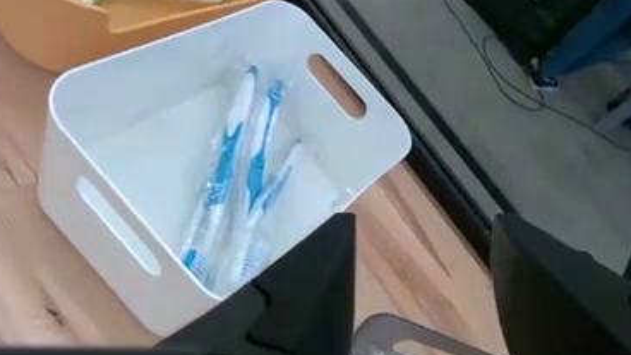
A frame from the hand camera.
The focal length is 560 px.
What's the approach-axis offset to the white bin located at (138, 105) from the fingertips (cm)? 22.3 cm
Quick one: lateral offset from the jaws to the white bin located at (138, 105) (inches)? 5.9 in to the left
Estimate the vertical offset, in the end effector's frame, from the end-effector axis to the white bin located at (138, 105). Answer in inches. 1.6 in down
